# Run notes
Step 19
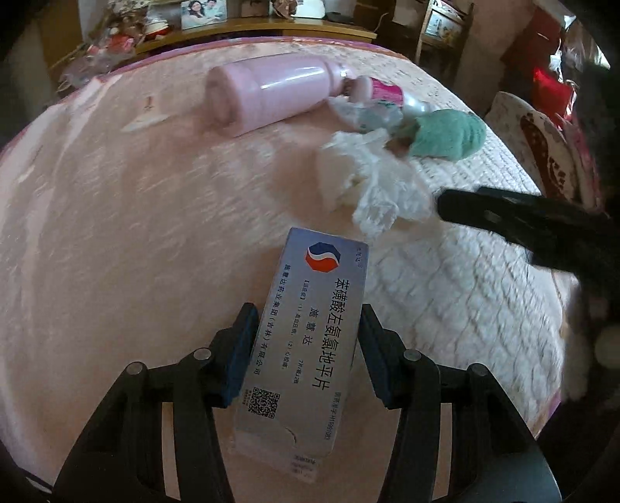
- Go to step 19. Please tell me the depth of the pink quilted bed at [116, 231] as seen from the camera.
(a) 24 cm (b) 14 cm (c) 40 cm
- b
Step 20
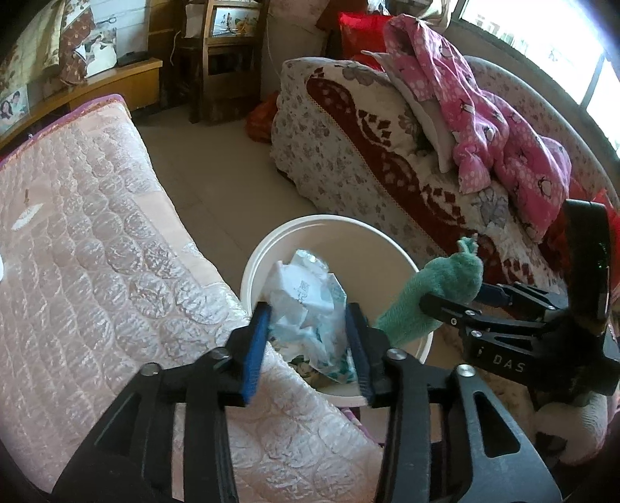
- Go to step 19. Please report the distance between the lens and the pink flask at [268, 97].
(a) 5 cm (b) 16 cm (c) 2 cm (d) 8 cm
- b
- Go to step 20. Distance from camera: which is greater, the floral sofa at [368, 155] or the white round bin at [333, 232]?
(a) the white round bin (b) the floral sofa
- b
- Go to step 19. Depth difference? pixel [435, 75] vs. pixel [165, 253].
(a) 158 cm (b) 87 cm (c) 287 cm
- b
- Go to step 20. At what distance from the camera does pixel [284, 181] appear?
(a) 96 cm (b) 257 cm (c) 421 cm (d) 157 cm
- a
